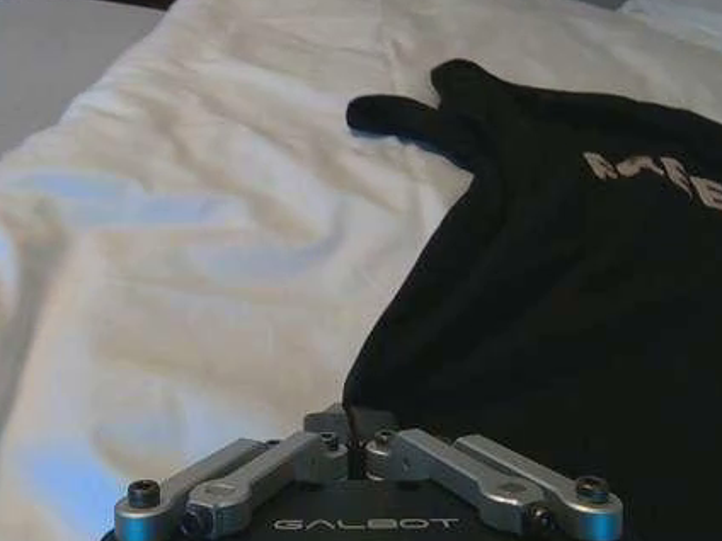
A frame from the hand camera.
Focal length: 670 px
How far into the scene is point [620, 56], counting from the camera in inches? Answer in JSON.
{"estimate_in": 42.0}
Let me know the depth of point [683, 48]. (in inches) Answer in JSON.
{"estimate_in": 45.0}
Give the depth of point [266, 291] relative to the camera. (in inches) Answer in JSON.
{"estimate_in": 14.9}
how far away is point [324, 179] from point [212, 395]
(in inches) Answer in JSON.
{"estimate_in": 8.7}
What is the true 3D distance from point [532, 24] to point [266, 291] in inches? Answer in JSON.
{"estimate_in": 37.4}
